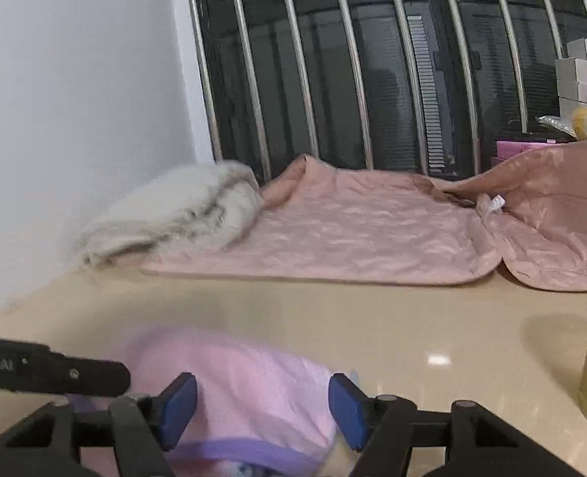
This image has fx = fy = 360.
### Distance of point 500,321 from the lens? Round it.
Estimated at 25cm.

